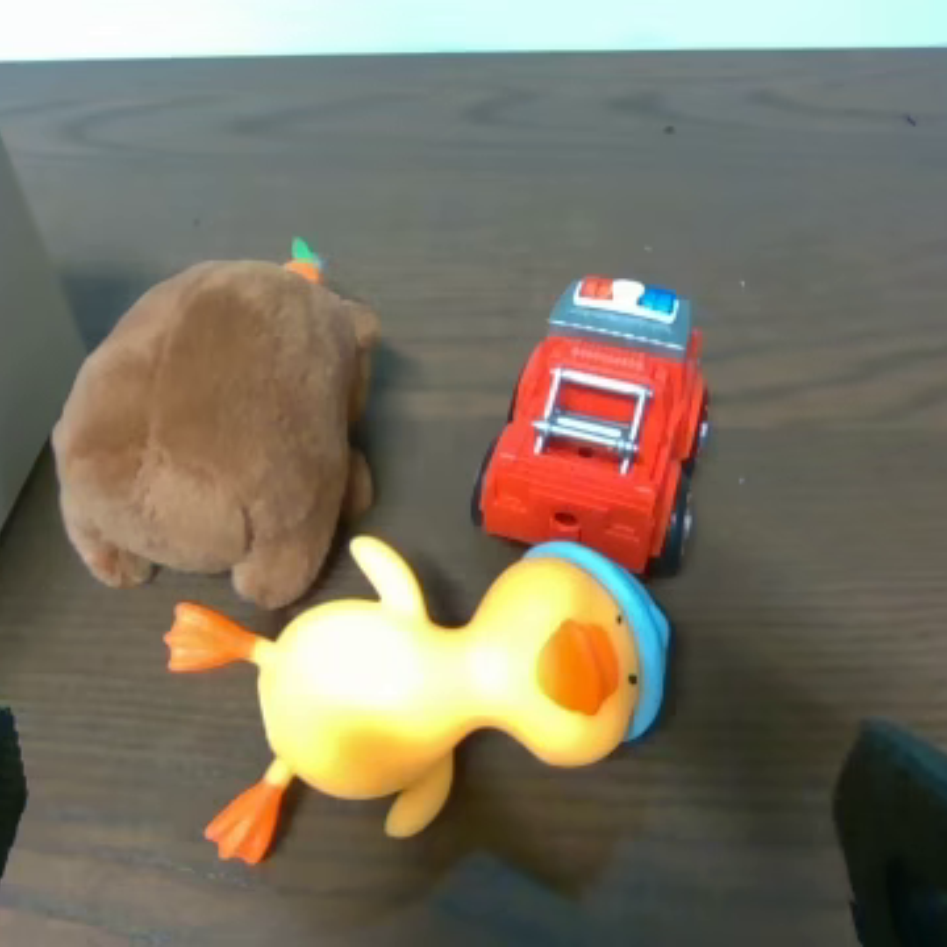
[request] What is the Euclidean distance between the duck toy at 385,682 and the red toy car at 585,482?
Options: 21.4cm | 12.8cm | 7.7cm
[reply] 7.7cm
[request] Q: distance between the brown plush at 209,469 and the blue cap at 648,627?
Options: 47.1cm | 23.9cm | 12.1cm
[reply] 12.1cm
[request] The brown plush at 209,469 width?
Options: 8.1cm | 61.8cm | 31.4cm | 16.0cm
[reply] 8.1cm
